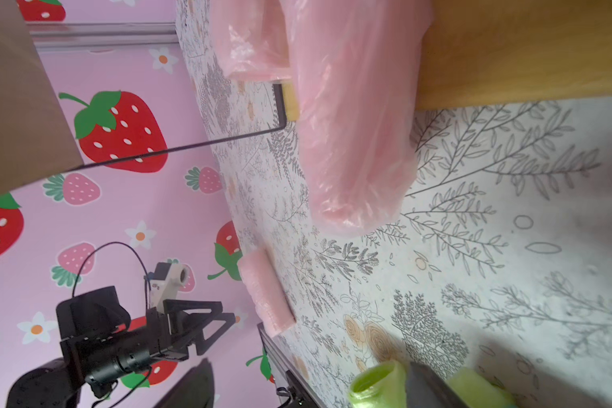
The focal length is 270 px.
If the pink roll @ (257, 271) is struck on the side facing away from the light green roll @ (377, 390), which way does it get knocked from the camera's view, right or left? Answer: right
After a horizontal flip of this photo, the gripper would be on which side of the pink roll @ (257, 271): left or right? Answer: left
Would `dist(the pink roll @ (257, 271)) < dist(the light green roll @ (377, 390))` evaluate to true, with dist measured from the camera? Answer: no
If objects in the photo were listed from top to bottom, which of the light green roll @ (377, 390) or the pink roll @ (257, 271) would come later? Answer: the light green roll
